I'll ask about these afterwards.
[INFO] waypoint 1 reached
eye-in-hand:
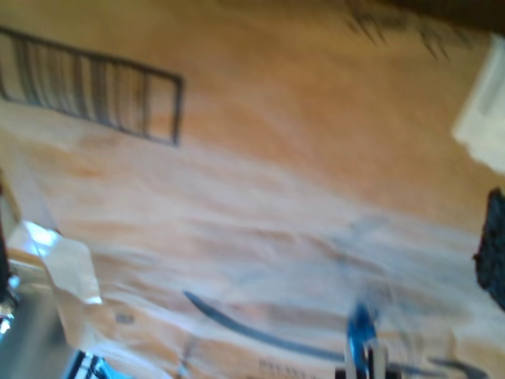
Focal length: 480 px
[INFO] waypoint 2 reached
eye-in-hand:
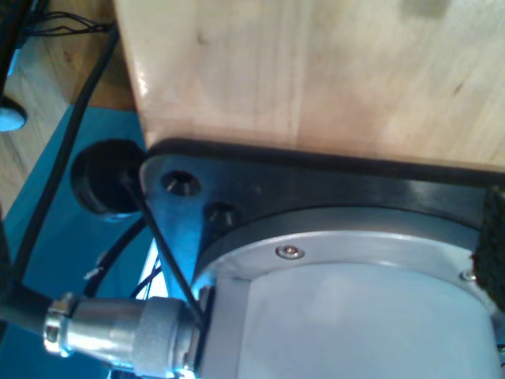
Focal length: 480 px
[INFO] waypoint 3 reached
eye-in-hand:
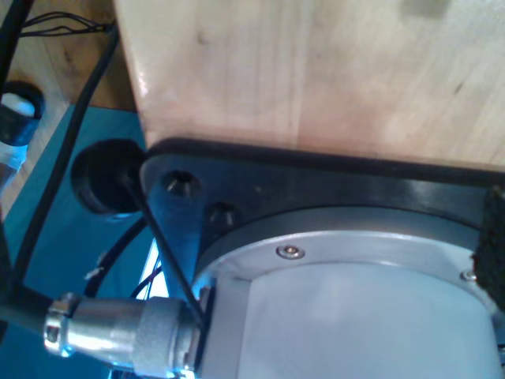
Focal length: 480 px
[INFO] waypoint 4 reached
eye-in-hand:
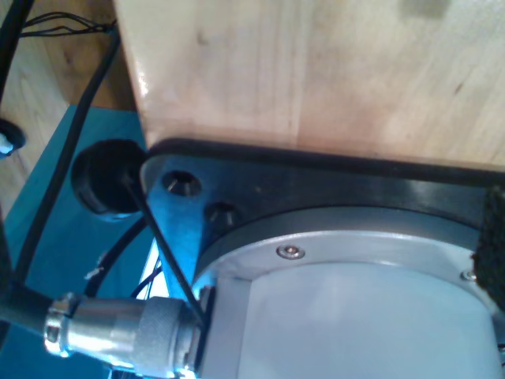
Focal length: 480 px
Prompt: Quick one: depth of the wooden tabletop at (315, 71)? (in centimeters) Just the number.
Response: 10.2

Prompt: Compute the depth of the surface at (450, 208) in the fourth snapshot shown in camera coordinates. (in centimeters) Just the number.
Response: 12.2

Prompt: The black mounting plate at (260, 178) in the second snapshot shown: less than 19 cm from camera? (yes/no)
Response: yes

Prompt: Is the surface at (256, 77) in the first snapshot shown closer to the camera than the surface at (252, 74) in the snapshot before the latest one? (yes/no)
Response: no

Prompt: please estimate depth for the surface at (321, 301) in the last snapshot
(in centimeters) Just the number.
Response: 12.9

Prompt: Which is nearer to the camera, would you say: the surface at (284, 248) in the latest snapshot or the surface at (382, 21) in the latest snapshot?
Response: surface at (382, 21) in the latest snapshot

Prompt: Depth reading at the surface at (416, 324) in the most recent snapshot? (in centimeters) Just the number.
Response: 12.4

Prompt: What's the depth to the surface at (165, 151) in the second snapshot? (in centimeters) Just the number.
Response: 12.3

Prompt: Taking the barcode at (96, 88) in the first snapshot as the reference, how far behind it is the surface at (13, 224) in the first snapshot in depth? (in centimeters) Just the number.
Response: 32.3

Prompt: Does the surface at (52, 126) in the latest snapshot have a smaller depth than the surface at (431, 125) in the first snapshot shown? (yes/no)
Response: no

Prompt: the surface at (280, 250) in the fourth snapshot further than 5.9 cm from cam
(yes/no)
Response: yes

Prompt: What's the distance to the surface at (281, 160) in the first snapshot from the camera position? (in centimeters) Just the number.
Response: 20.2

